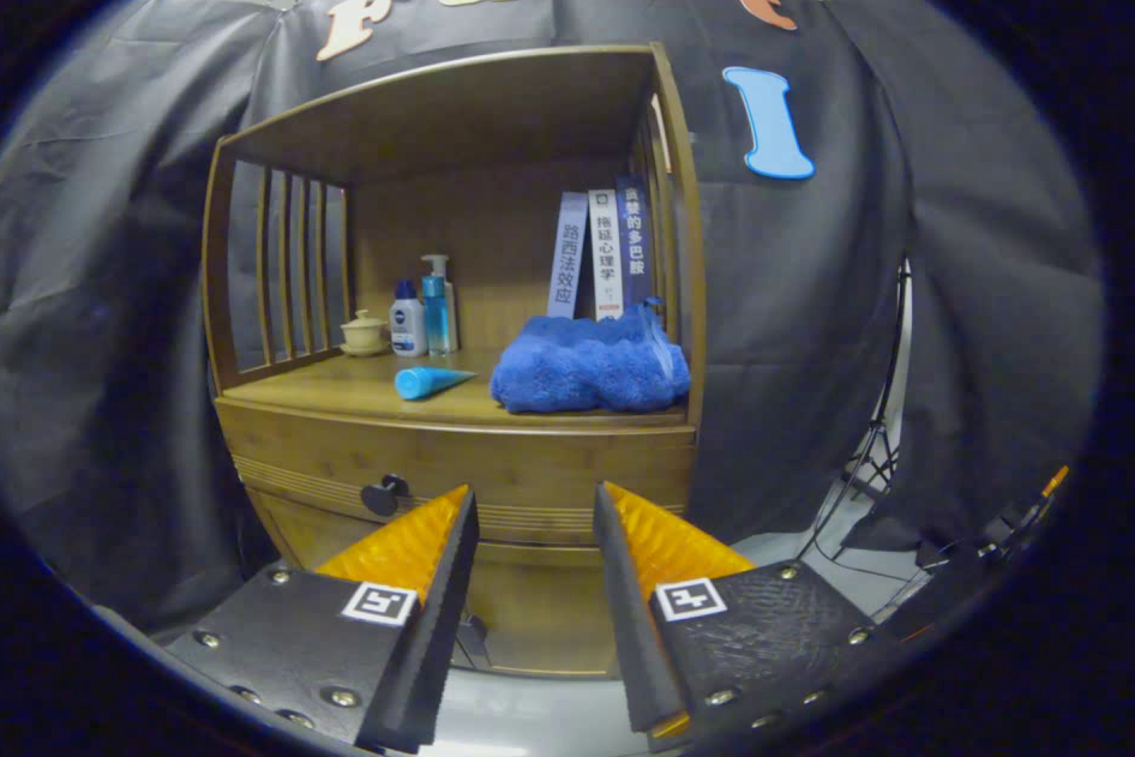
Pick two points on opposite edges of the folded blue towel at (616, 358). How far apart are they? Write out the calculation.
Actual size: about 15.4 cm
Edges: (499, 360), (684, 358)
Apparent size = sqrt((684 - 499)^2 + (360 - 358)^2) = 185 px
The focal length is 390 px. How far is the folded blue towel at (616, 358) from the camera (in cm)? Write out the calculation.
Depth = focal length * actual size / apparent size = 390 * 15.4 / 185 = 32.5 cm
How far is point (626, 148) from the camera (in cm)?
56.0
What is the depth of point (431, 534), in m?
0.10
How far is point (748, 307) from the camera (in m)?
0.67
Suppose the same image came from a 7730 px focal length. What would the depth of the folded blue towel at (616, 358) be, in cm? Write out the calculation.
Depth = focal length * actual size / apparent size = 7730 * 15.4 / 185 = 643.5 cm
